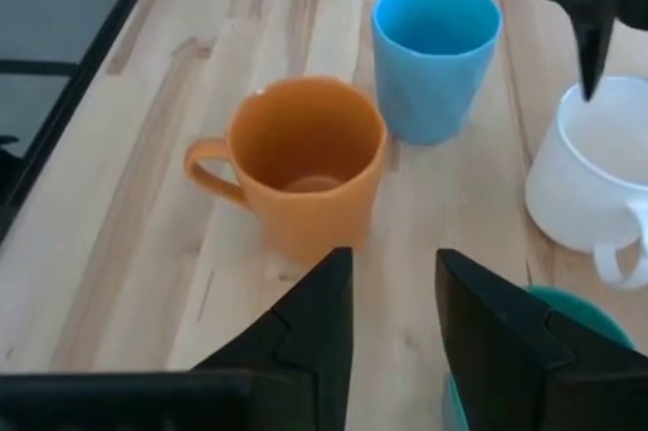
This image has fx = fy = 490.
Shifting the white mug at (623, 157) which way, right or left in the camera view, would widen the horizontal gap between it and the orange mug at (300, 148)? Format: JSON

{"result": "right"}

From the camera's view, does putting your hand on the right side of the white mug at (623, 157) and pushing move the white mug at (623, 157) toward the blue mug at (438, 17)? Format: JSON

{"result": "yes"}

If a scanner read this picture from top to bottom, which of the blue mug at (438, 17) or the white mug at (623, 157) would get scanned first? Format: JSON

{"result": "the blue mug"}

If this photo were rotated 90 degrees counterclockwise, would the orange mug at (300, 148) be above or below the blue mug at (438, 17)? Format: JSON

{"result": "below"}

